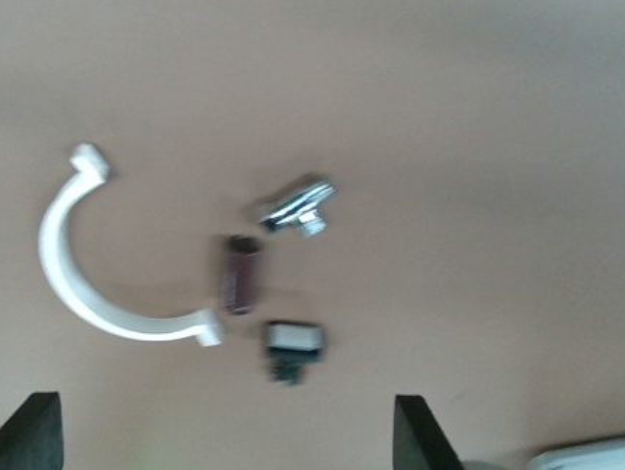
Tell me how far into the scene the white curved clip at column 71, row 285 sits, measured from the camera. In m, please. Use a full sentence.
The distance from the camera to the white curved clip at column 71, row 285 is 0.461 meters.
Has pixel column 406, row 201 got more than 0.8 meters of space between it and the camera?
nope
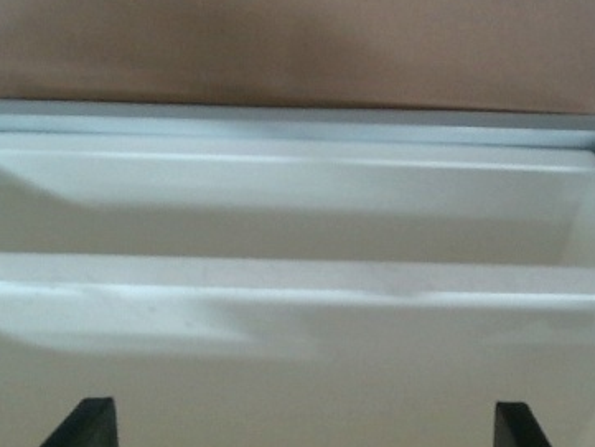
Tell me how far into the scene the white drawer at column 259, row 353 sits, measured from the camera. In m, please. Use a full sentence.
The distance from the camera to the white drawer at column 259, row 353 is 0.208 meters.
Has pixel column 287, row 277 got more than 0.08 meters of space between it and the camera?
yep
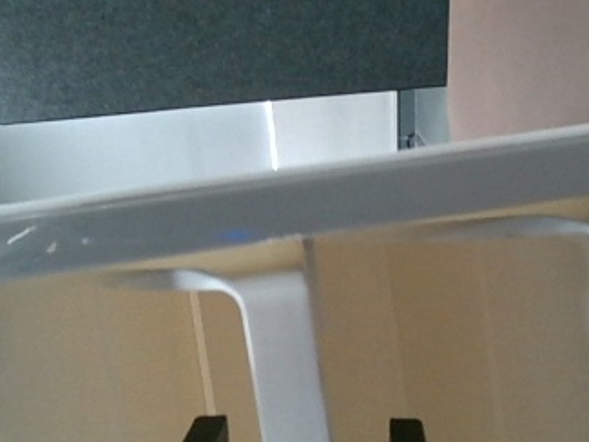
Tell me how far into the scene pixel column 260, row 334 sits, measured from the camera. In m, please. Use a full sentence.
The distance from the camera to pixel column 260, row 334 is 0.122 meters.
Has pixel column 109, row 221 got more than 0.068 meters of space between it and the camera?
yep
